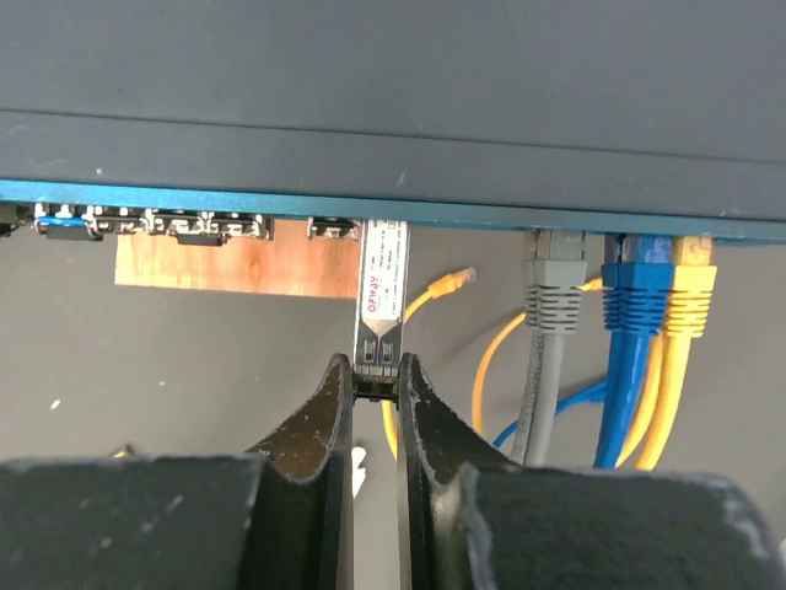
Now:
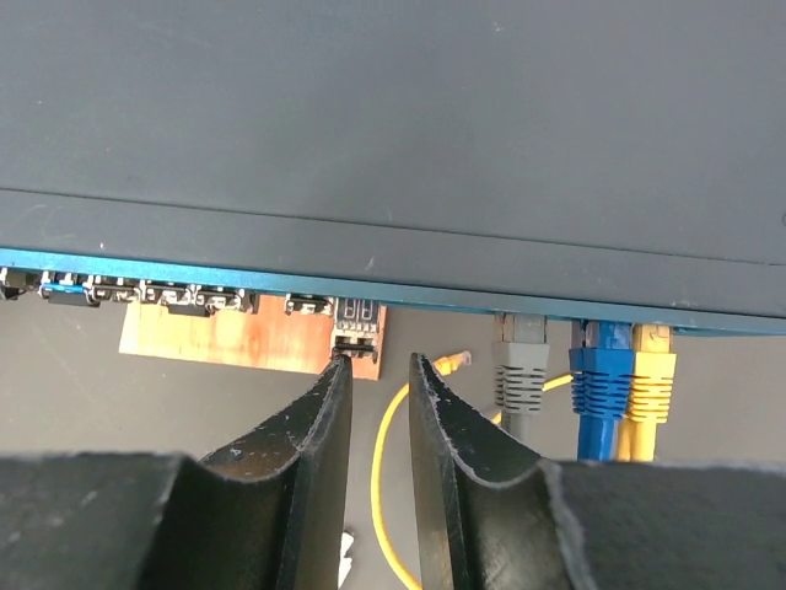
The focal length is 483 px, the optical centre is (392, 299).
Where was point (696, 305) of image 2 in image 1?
[747, 214]
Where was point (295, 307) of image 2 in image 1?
[318, 232]
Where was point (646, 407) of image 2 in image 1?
[682, 322]
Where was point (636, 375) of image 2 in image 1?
[675, 290]
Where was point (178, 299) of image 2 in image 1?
[190, 228]
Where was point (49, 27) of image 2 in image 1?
out of view
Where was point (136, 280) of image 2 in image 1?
[142, 209]
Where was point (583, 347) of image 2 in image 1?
[619, 262]
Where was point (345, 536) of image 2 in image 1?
[357, 451]
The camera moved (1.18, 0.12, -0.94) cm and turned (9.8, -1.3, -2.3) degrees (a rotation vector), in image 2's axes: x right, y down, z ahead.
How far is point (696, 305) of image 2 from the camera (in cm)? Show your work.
Same point in image 1: (747, 214)
Lens distortion: small
Corrected for the turn = (747, 214) rotated by (-9.8, 1.3, 2.3) degrees = (761, 311)
Parallax in x = 761 - 696 = 65 px
Pixels from centre = 761 - 392 = 369 px
Depth = (focal length * move right - pixels from centre * move ahead) / parallax = (483 * 1.18 - 369 * (-0.94)) / 65 = (569.94 - (-346.86)) / 65 = 916.8 / 65 = 14.1 cm
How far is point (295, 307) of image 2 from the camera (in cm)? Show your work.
Same point in image 1: (318, 232)
Lens distortion: small
Corrected for the turn = (318, 232) rotated by (-9.8, 1.3, 2.3) degrees = (331, 312)
Parallax in x = 331 - 295 = 36 px
Pixels from centre = 331 - 392 = -61 px
Depth = (focal length * move right - pixels from centre * move ahead) / parallax = (483 * 1.18 - (-61) * (-0.94)) / 36 = (569.94 - 57.34) / 36 = 512.6 / 36 = 14.2 cm
